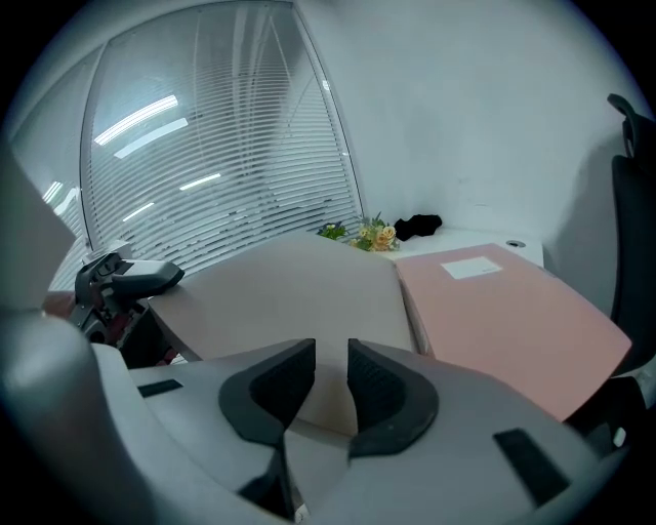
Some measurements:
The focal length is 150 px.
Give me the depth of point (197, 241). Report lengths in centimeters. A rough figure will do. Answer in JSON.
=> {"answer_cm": 42}
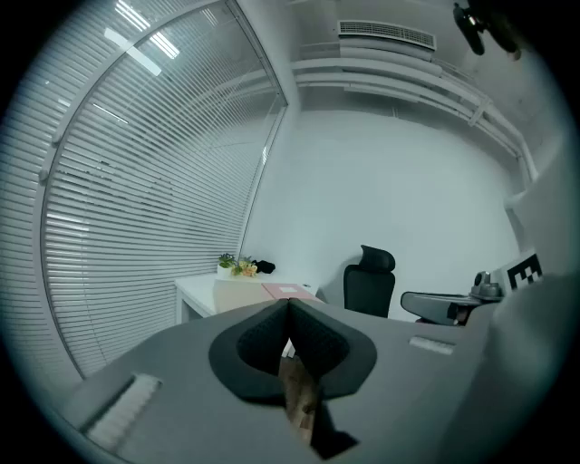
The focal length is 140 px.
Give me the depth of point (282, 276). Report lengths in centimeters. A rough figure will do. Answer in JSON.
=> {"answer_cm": 112}
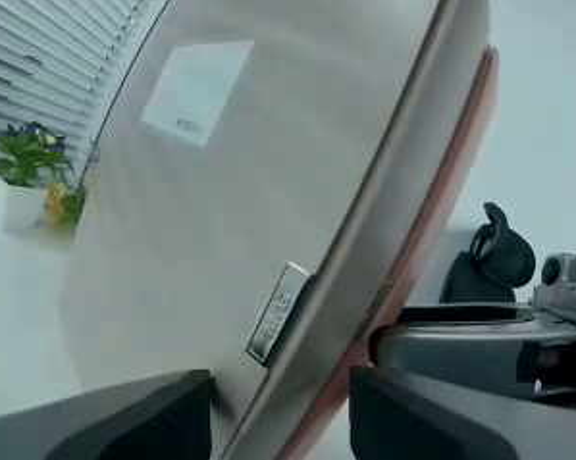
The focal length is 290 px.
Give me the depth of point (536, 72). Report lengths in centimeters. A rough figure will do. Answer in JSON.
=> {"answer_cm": 73}
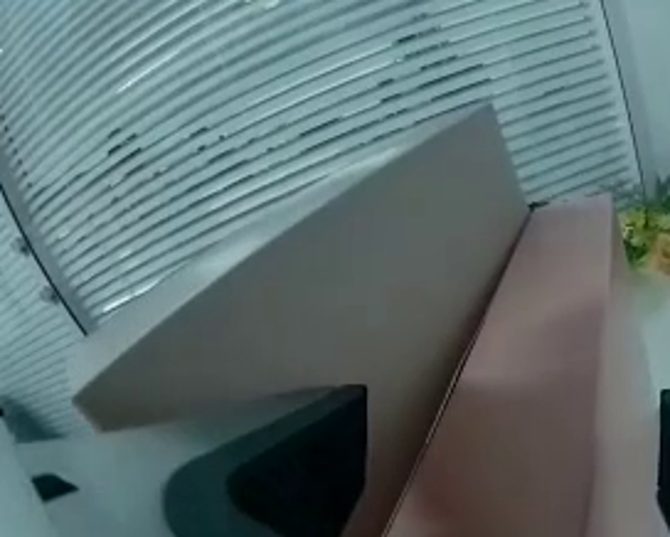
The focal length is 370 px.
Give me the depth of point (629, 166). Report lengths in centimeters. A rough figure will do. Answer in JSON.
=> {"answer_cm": 44}
